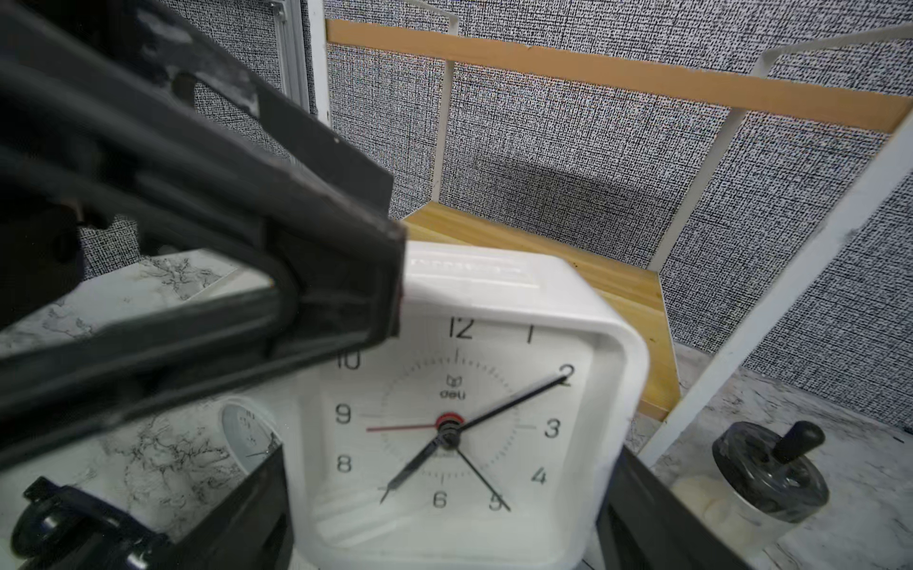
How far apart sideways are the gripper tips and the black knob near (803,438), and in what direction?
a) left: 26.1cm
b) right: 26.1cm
b
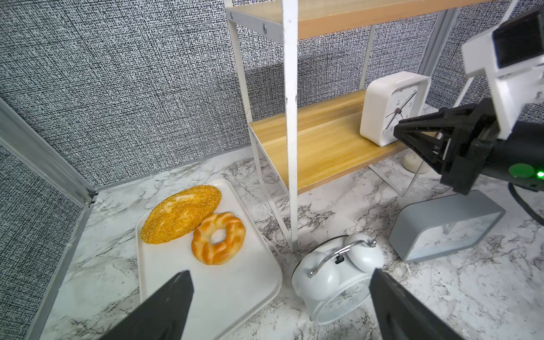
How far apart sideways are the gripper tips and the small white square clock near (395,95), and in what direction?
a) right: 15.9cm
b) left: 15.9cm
a
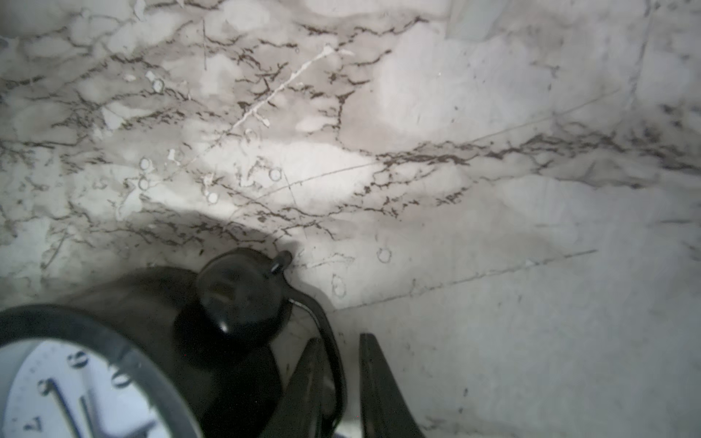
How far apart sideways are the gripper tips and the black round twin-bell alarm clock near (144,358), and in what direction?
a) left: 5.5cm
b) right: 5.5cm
a
